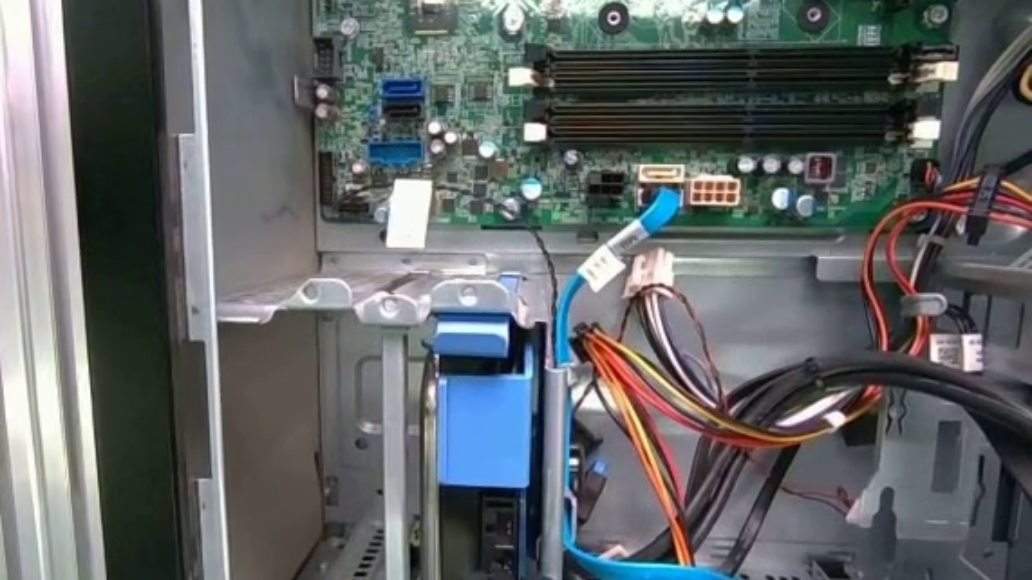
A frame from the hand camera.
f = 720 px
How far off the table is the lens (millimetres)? 311 mm
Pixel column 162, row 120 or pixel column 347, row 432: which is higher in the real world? Pixel column 162, row 120
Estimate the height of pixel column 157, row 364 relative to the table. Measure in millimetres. 169 mm
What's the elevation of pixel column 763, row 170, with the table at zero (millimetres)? 17 mm
